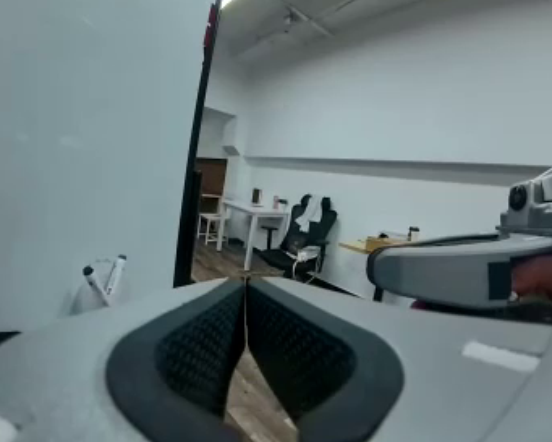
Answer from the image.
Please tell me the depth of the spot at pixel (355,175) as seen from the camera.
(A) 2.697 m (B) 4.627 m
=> (A)
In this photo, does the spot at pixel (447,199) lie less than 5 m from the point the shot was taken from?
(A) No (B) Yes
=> (B)
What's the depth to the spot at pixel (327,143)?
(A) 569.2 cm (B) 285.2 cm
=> (B)
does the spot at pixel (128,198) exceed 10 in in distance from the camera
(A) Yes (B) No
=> (A)
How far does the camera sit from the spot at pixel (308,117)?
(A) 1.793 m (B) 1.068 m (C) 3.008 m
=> (C)
